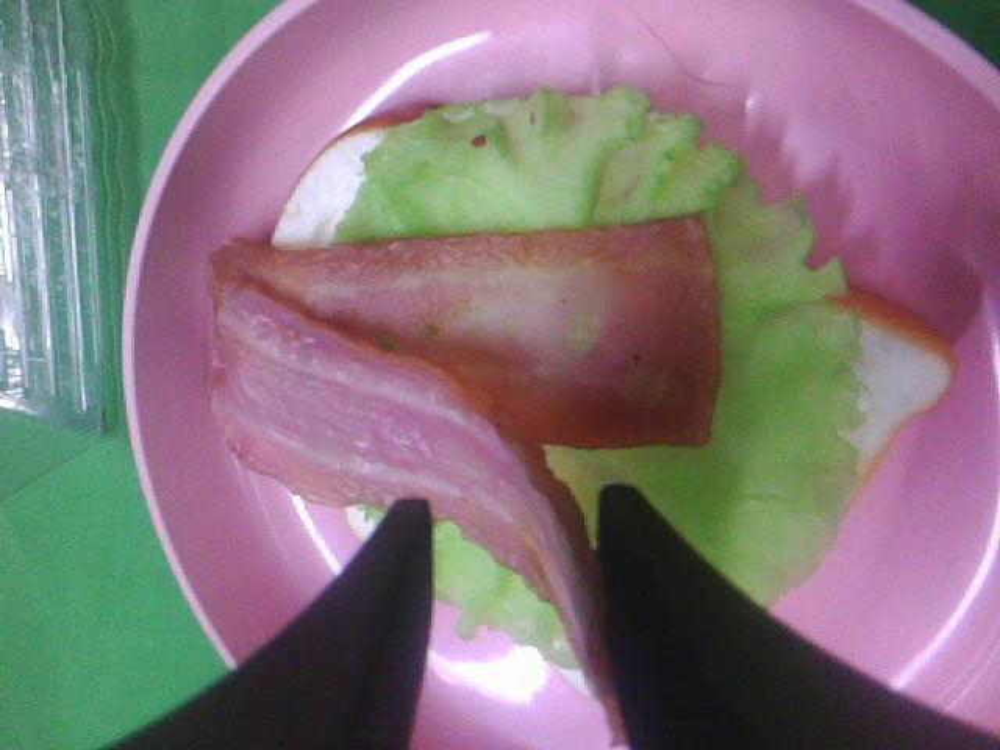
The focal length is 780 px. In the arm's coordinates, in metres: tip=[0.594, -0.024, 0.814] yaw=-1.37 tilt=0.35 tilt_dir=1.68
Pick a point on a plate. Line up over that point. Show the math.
Plate: at (855, 105)
Spot straight below the gripper: (593, 478)
Error right in the image ≈ 0.038 m
Error up in the image ≈ 0.070 m
Image right, in the arm's axes = (cos(yaw), sin(yaw)) = (cos(-1.37), sin(-1.37)) = (0.199, -0.980)
Image up, in the arm's axes = (-sin(yaw), cos(yaw)) = (0.980, 0.199)
Move = error right * image right + error up * image up = 0.038 * (0.199, -0.980) + 0.070 * (0.980, 0.199) = (0.076, -0.023) m
Target = tip + move = (0.594, -0.024) + (0.076, -0.023) = (0.670, -0.047) m
Distance to move = sqrt(0.076^2 + (-0.023)^2) = 0.079 m
Lined up before the move (within 0.02 m)? 0.079 >= 0.02, so no
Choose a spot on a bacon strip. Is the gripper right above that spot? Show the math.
Bacon strip: at (349, 421)
Spot straight below the gripper: (593, 478)
Error right in the image ≈ -0.048 m
Error up in the image ≈ 0.009 m
Image right, in the arm's axes = (cos(yaw), sin(yaw)) = (cos(-1.37), sin(-1.37)) = (0.199, -0.980)
Image up, in the arm's axes = (-sin(yaw), cos(yaw)) = (0.980, 0.199)
Move = error right * image right + error up * image up = -0.048 * (0.199, -0.980) + 0.009 * (0.980, 0.199) = (-0.001, 0.049) m
Target = tip + move = (0.594, -0.024) + (-0.001, 0.049) = (0.593, 0.025) m
Distance to move = sqrt((-0.001)^2 + 0.049^2) = 0.049 m
Lined up (within 0.02 m)? 0.049 >= 0.02, so no
